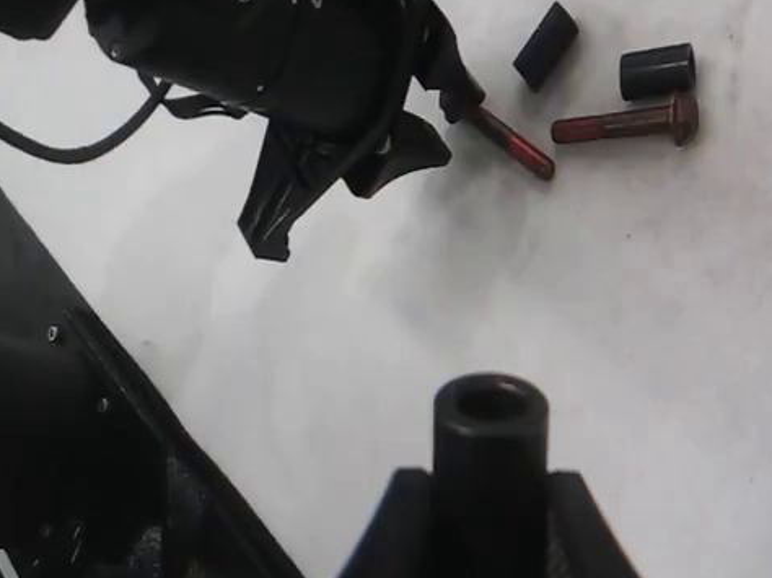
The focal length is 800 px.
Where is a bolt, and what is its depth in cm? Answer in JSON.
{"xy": [675, 118], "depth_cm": 32.3}
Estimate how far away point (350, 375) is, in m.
0.398
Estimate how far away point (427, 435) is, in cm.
37.2
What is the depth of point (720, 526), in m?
0.296
